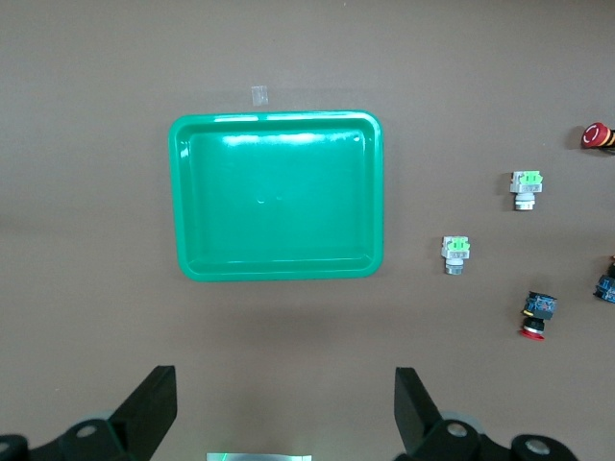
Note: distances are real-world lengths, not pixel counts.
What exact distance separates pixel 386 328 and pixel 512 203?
11.92 inches

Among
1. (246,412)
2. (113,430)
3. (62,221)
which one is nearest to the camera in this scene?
(113,430)

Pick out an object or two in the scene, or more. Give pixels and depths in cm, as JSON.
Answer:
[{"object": "green tray", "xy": [279, 117], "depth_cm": 56.9}]

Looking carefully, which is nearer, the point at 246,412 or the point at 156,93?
the point at 156,93

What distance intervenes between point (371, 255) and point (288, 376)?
0.27m

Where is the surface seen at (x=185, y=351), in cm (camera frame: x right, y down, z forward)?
(-22.5, 21.0, 66.9)

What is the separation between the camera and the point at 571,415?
2.290 ft

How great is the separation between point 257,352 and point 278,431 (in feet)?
0.55

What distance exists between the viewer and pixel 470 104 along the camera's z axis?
590 mm

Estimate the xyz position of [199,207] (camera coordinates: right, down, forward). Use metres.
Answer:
(-0.183, -0.044, 0.614)

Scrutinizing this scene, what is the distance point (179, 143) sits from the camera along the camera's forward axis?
1.870ft

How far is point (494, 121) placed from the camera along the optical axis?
0.59 meters

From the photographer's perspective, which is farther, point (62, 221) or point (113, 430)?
point (62, 221)

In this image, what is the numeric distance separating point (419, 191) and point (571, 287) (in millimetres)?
325

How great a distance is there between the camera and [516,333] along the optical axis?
66.5cm

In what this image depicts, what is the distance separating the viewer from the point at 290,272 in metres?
0.61

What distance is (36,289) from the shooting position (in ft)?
2.12

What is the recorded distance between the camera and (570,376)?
68.2 centimetres
